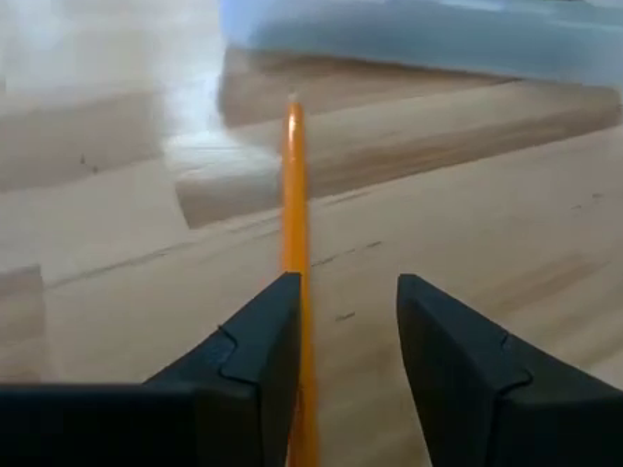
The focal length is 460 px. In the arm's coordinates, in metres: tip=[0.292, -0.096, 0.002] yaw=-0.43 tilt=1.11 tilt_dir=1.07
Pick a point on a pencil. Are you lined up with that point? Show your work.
Pencil: pixel (295, 185)
Where the gripper would land if lowered straight down: (345, 322)
Error right in the picture ~ -0.015 m
Error up in the picture ~ 0.048 m
Picture right, in the arm's axes = (cos(yaw), sin(yaw)) = (cos(-0.43), sin(-0.43)) = (0.909, -0.417)
Picture up, in the arm's axes = (-sin(yaw), cos(yaw)) = (0.417, 0.909)
Move = error right * picture right + error up * picture up = -0.015 * (0.909, -0.417) + 0.048 * (0.417, 0.909) = (0.006, 0.050) m
Target = tip + move = (0.292, -0.096) + (0.006, 0.050) = (0.298, -0.046) m
Distance to move = sqrt(0.006**2 + 0.050**2) = 0.050 m
Lined up (within 0.02 m)? 0.050 >= 0.02, so no
